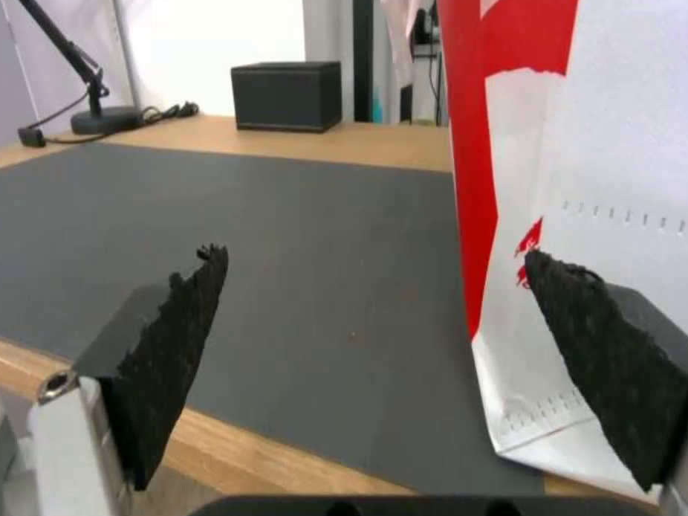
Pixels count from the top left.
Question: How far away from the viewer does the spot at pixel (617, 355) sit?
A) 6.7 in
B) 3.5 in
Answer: B)

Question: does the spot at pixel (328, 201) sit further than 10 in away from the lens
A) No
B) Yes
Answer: B)

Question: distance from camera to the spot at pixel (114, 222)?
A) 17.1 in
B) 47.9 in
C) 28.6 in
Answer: A)

